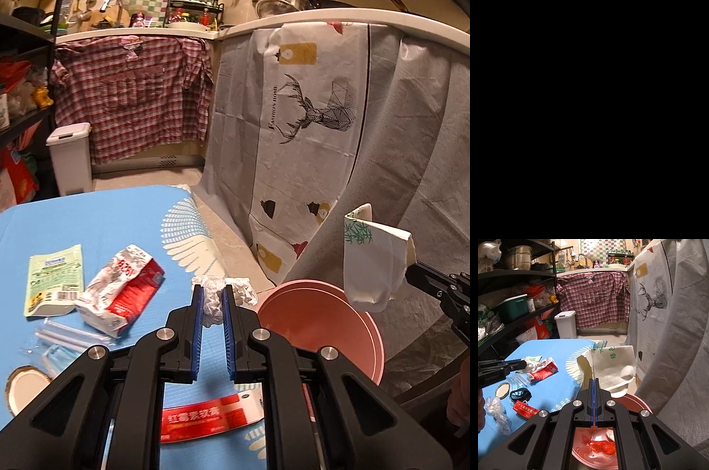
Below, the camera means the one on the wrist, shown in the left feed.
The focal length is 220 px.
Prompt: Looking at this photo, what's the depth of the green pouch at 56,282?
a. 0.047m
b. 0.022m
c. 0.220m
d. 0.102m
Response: c.

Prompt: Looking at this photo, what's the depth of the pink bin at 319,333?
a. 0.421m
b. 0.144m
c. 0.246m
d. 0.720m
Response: a.

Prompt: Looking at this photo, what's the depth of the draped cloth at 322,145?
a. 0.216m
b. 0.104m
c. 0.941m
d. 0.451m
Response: d.

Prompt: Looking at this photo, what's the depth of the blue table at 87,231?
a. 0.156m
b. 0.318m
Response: b.

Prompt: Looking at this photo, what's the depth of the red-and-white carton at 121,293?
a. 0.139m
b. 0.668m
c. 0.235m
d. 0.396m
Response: c.

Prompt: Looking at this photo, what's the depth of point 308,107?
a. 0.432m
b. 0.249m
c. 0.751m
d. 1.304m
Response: a.

